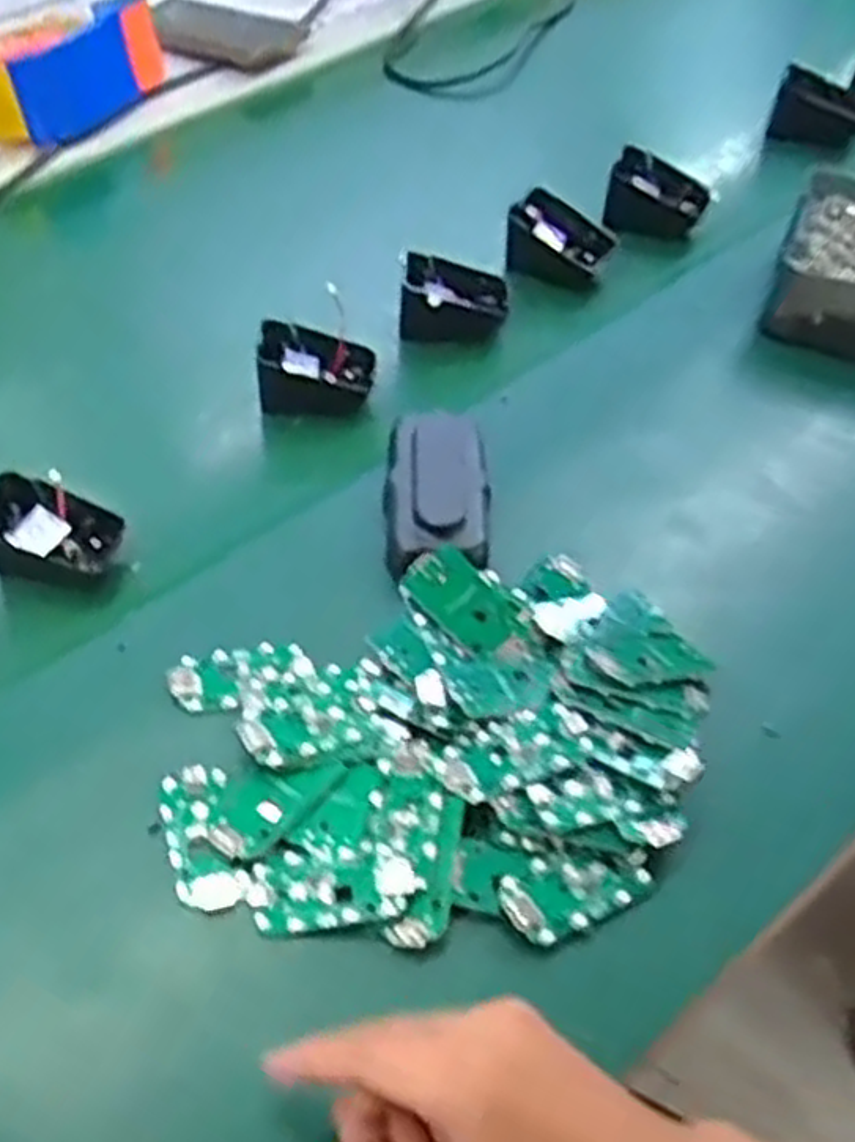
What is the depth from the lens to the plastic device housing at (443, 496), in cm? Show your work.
Opposite edges: (466, 416), (394, 580)
Actual span parallel to the image plane ≈ 9.1 cm
Apparent span = sqrt((466 - 394)^2 + (580 - 416)^2) = 179 px
Focal length ≈ 1060 px
Distance from the camera = focal length * actual span / apparent span = 1060 * 9.1 / 179 = 53.9 cm
